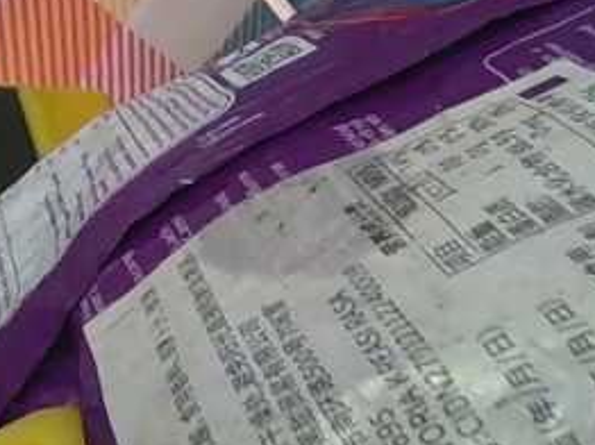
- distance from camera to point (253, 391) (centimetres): 7.7
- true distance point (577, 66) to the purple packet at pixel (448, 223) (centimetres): 2.5
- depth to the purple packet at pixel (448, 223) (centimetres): 8.5
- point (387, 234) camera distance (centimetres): 8.6
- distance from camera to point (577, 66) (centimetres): 9.7
